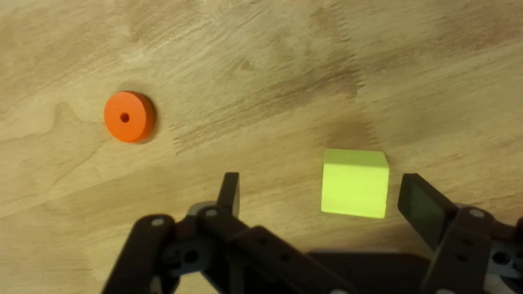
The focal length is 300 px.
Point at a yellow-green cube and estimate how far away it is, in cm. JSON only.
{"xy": [355, 183], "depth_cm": 16.1}
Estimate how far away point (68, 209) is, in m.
0.248
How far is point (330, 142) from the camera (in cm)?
19.0
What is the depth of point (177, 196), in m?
0.221
